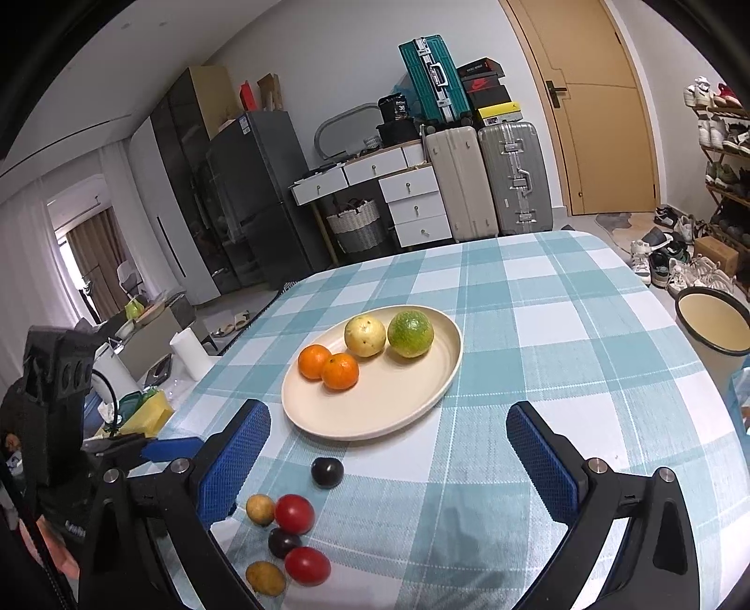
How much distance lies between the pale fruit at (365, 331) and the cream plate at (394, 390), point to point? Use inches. 2.8 inches
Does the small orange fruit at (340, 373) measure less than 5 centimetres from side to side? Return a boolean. True
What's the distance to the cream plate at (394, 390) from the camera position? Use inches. 10.8 inches
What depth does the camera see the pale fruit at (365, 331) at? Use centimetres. 30.6 centimetres
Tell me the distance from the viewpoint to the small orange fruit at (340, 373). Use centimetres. 28.1 centimetres
